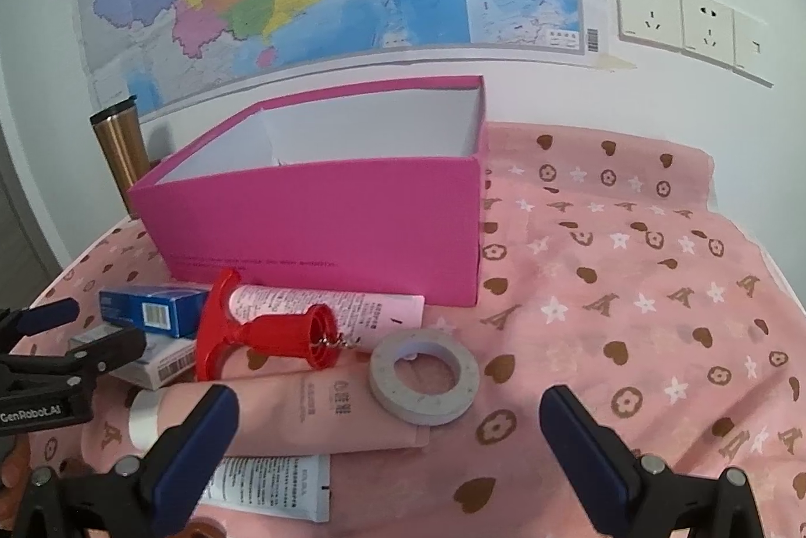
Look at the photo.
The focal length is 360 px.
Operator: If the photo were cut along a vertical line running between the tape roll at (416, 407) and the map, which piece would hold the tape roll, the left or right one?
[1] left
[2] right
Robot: 2
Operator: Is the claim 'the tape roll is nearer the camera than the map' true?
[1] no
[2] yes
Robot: 2
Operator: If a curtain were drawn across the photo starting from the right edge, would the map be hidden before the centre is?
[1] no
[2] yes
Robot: 1
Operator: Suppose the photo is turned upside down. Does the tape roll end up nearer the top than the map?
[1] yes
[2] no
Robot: 1
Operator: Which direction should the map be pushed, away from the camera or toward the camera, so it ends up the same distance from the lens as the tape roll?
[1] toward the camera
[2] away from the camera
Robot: 1
